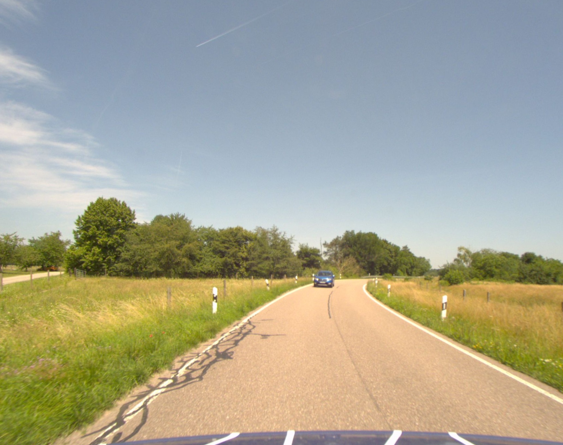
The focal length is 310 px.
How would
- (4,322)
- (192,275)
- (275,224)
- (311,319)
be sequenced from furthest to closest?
(275,224), (192,275), (4,322), (311,319)

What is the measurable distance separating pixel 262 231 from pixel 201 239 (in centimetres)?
1234

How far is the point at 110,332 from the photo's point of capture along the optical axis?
7.28 m

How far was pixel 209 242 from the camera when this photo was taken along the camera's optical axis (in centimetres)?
5696

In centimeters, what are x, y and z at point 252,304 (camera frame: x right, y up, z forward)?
(-119, -330, 1241)

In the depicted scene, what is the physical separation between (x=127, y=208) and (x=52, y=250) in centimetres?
2981

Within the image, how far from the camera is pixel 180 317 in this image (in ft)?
30.5

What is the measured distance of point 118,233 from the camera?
48.9 meters

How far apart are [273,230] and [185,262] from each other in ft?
69.7

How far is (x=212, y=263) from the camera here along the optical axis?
54332mm

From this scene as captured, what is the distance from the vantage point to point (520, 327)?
352 inches

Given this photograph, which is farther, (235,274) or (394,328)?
(235,274)

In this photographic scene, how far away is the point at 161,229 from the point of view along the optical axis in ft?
166

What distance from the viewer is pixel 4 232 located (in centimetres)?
4509

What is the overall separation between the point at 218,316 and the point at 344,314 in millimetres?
4797

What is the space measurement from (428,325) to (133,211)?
52024 millimetres

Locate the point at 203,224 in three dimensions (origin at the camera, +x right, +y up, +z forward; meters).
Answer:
(-14.17, -0.65, 58.15)

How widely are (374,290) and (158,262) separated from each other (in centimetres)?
3740

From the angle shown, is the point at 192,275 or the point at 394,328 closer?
the point at 394,328

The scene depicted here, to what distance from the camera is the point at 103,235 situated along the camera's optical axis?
47095 millimetres

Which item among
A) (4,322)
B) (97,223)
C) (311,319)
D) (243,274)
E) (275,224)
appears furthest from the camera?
(275,224)

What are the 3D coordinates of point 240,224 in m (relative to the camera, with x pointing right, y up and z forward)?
(-7.69, -0.61, 59.72)

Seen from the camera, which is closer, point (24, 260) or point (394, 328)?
point (394, 328)
